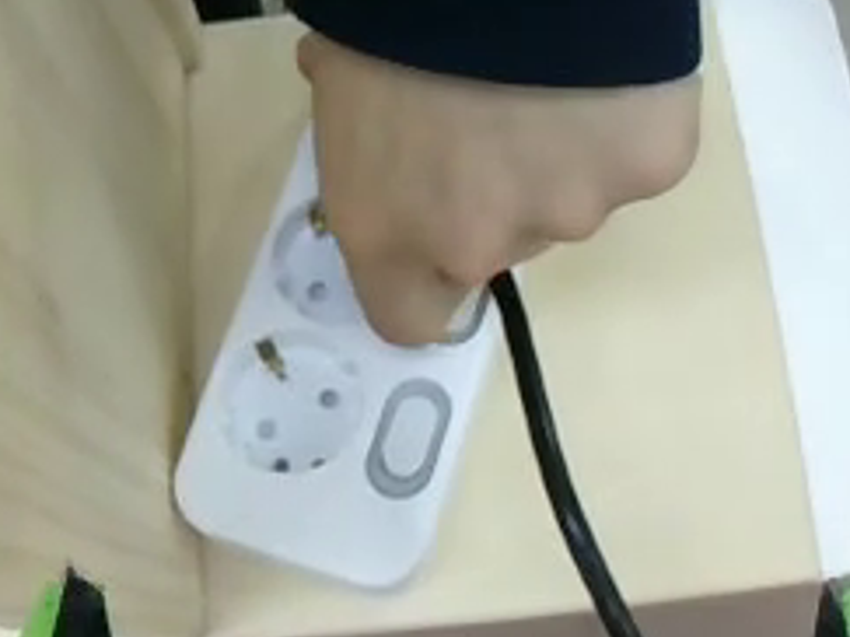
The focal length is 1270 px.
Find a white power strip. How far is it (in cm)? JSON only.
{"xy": [327, 432], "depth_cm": 32.9}
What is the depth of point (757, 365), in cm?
36.4
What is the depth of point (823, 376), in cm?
36.2
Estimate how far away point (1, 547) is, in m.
0.201
